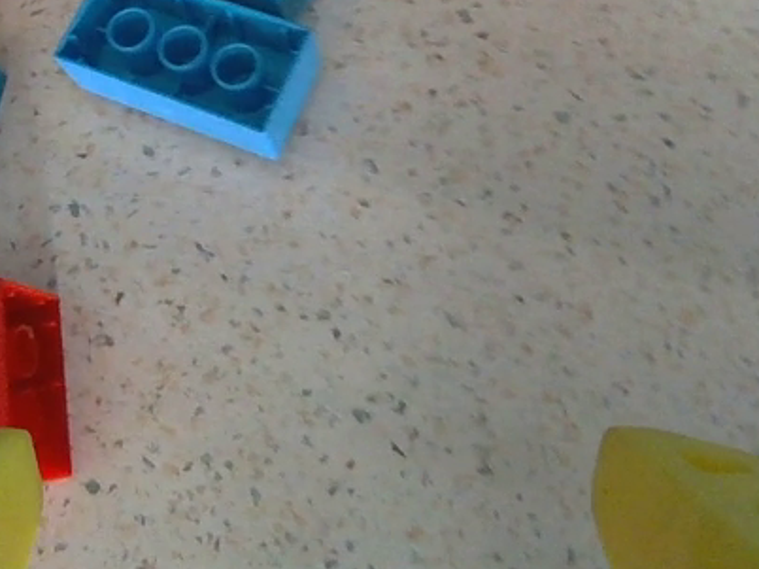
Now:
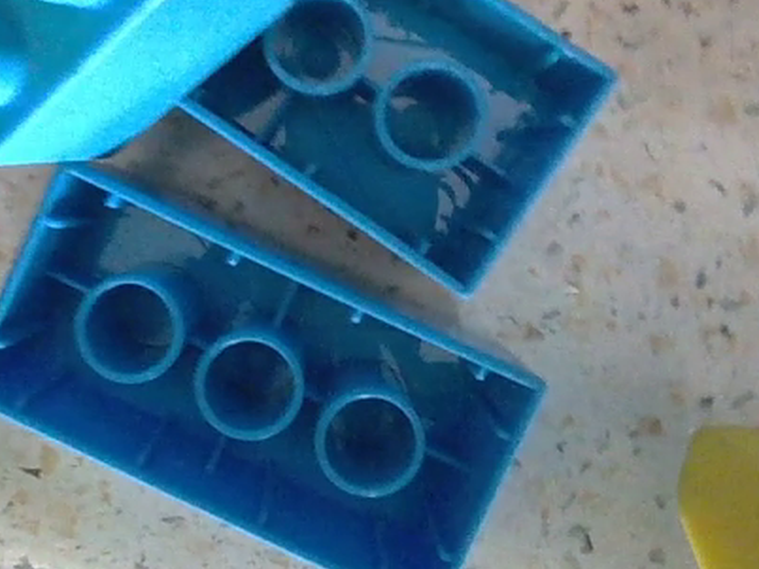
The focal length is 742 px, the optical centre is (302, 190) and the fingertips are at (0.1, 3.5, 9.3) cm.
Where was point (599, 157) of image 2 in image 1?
out of view
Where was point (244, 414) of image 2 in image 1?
[181, 59]
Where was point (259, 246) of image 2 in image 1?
out of view
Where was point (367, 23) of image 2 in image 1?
out of view
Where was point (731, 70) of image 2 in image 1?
out of view
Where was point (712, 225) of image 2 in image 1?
[427, 8]
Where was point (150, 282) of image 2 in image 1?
[141, 10]
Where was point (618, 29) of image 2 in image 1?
out of view
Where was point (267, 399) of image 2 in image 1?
[191, 52]
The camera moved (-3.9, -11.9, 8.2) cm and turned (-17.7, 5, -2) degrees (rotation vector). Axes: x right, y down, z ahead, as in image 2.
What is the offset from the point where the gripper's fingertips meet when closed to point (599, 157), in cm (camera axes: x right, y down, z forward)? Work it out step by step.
Match in image 1: out of view, so can't triangulate
Depth ≈ 10.8 cm
Right of the camera = (x - centre x) × depth / focal length = (599 - 302) × 10.8 / 742 = 4.3 cm
Down from the camera = (y - centre y) × depth / focal length = (157 - 190) × 10.8 / 742 = -0.5 cm
Offset = (right, down, depth) - fingertips = (4.3, -0.5, 10.8) - (0.1, 3.5, 9.3) = (4.2, -4.0, 1.5) cm
Between the fingers? no
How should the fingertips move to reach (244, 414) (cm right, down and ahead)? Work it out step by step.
Match in image 1: (181, 59)
Lens distortion: small
With the camera's turn undone = (181, 59) rotated by (17.7, -5, 2) degrees = (105, -212)
Parallax in y = -212 - 414 = -626 px
Pixels from centre = -212 - 190 = -402 px
Depth = (focal length × move down - pixels from centre × move ahead) / parallax = (742 × (-11.9) - (-402) × 8.2) / (-626) = (-8829.8 - (-3296.4)) / (-626) = -5533.4 / (-626) = 8.8 cm
Right of the camera = (x - centre x) × depth / focal length = (244 - 302) × 8.8 / 742 = -0.7 cm
Down from the camera = (y - centre y) × depth / focal length = (414 - 190) × 8.8 / 742 = 2.7 cm
Offset = (right, down, depth) - fingertips = (-0.7, 2.7, 8.8) - (0.1, 3.5, 9.3) = (-0.8, -0.8, -0.5) cm
Between the fingers? yes
